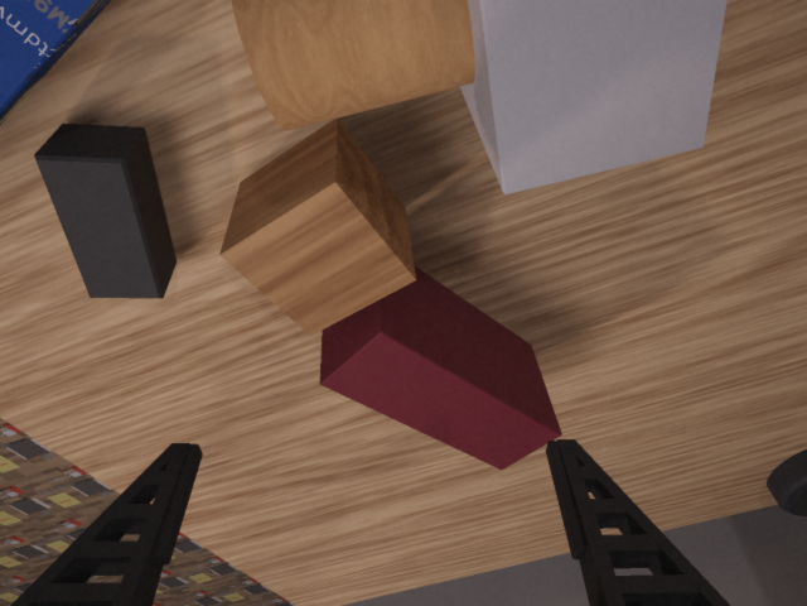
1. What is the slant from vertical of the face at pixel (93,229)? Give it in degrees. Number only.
90
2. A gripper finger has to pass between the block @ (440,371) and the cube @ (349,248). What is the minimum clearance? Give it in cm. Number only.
0.6
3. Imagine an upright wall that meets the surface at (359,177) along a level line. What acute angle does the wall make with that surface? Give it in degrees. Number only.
0
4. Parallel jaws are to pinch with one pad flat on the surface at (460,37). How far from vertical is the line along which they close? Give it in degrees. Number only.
6
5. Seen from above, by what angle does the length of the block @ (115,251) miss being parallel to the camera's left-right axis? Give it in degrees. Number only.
85
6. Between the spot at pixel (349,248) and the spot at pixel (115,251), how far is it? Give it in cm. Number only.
9.7
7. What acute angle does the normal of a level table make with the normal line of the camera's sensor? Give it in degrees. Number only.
42
